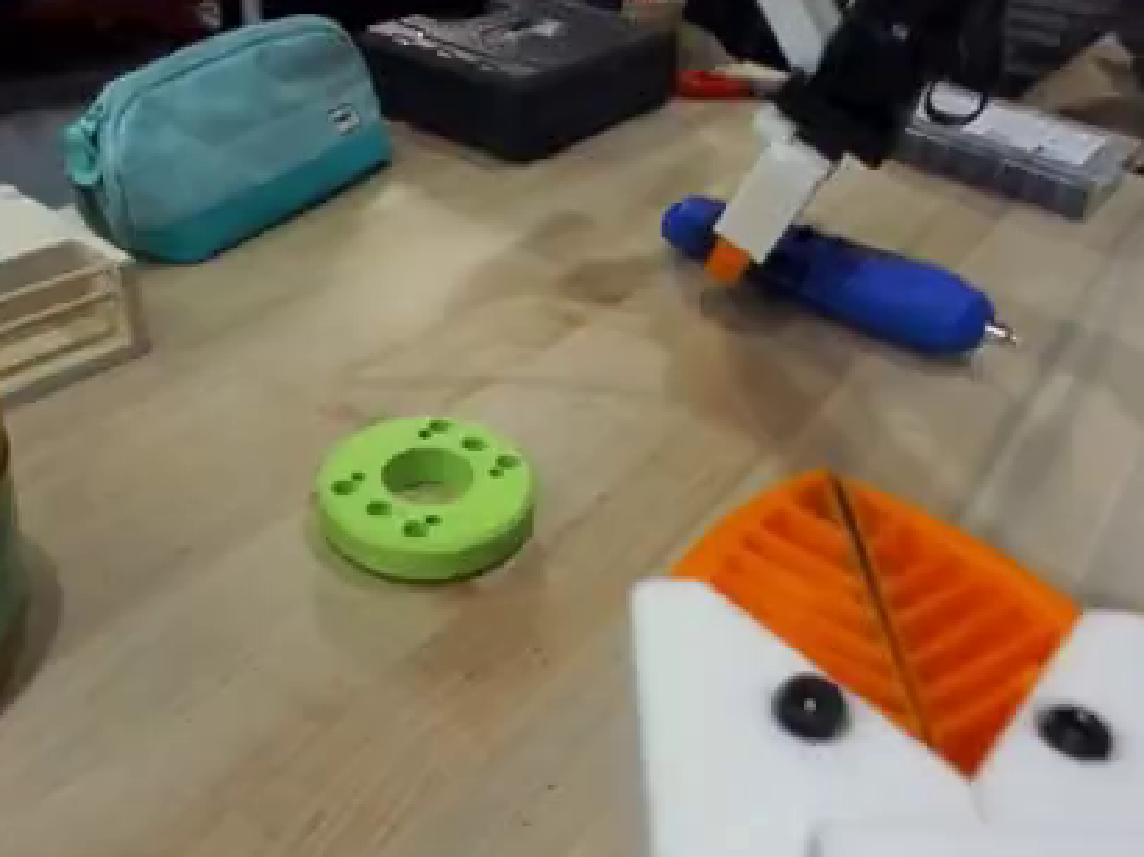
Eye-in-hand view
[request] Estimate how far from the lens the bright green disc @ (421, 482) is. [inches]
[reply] 17.2 in from the camera.
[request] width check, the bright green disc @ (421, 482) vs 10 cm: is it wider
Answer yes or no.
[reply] no
